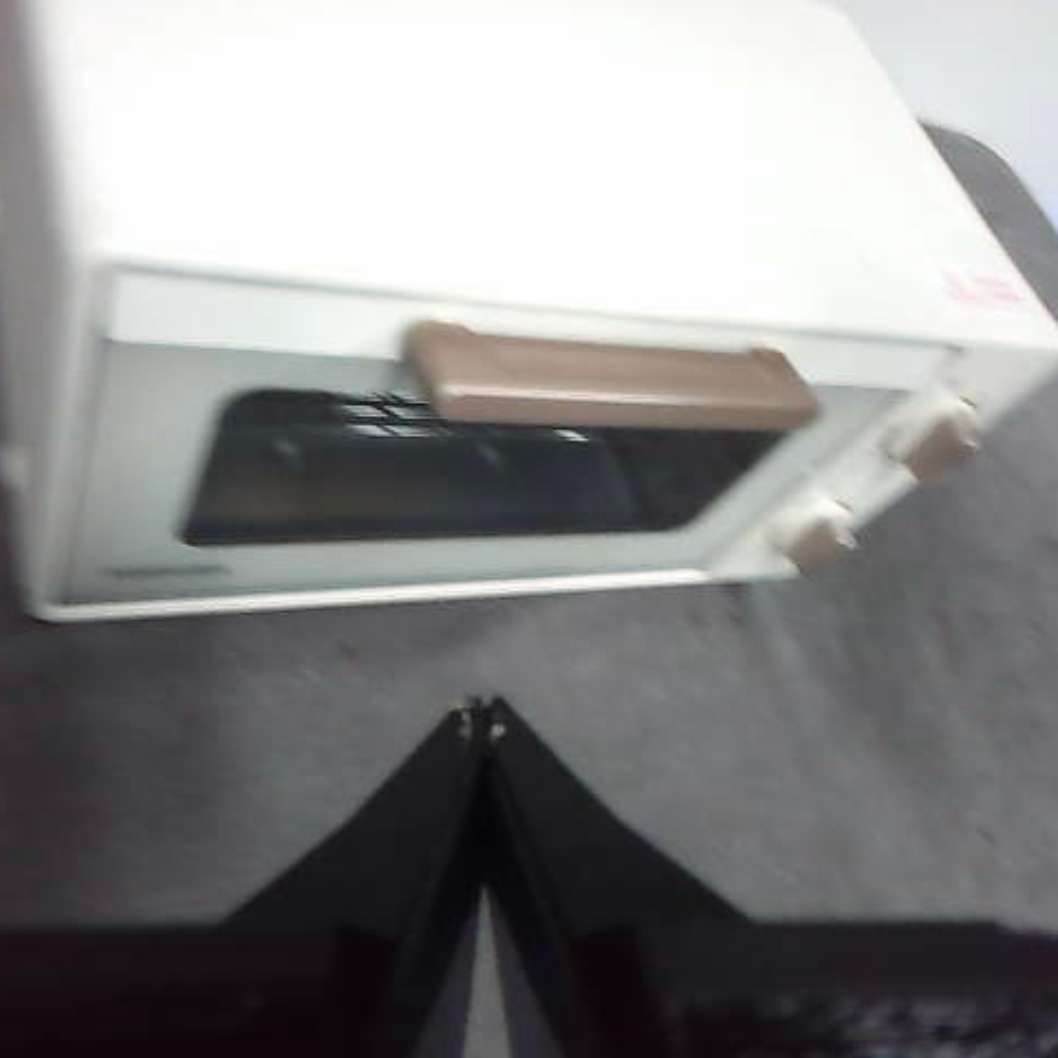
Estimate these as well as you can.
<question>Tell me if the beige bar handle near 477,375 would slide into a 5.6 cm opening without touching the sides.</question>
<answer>Yes.</answer>
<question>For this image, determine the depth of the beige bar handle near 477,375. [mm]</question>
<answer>258</answer>
